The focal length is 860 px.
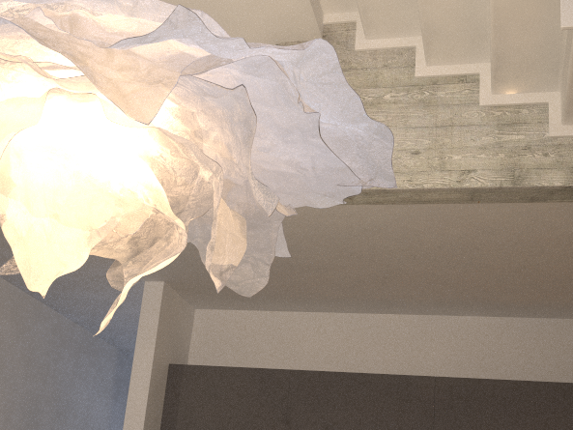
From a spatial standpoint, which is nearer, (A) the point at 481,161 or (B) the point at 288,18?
(A) the point at 481,161

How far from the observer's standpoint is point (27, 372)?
619 centimetres

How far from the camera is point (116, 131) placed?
4.96ft

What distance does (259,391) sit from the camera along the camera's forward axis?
17.9ft

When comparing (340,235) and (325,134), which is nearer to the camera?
(325,134)

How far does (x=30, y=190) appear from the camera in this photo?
134 cm

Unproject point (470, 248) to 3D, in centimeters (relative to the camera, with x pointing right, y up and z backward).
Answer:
(96, -18, -457)

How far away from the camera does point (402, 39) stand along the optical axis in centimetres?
420

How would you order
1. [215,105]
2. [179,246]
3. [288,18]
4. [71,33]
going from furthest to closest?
[288,18] → [179,246] → [215,105] → [71,33]

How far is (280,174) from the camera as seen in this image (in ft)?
5.38

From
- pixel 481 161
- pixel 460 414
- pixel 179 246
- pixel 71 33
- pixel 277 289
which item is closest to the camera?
pixel 71 33

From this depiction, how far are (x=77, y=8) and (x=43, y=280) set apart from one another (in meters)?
0.47

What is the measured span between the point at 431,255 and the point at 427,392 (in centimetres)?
101

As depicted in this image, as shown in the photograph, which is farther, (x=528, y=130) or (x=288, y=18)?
(x=288, y=18)

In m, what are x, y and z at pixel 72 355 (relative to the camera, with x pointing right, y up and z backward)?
(-1.75, -1.15, -6.88)

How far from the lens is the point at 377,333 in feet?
19.1

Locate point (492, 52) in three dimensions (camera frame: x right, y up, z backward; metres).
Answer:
(0.86, 0.68, -3.67)

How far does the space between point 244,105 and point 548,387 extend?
13.9 feet

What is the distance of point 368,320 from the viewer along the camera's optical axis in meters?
5.86

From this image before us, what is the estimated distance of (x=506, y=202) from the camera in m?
3.97

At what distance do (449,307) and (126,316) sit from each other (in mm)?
2503

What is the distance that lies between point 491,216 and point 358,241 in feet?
2.46

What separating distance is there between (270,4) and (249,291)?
2520 millimetres
